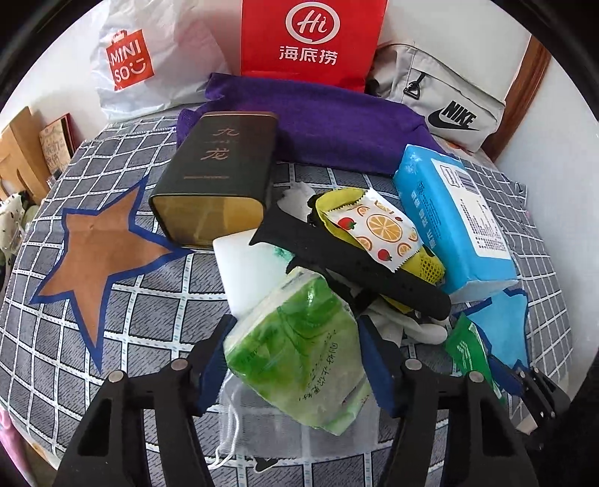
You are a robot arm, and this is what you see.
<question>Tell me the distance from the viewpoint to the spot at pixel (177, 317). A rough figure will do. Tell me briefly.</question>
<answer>Roughly 0.14 meters from the viewpoint.</answer>
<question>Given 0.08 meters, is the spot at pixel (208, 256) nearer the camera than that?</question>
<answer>nope</answer>
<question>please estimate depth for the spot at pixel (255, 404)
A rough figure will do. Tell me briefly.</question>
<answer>Looks like 0.12 meters.</answer>
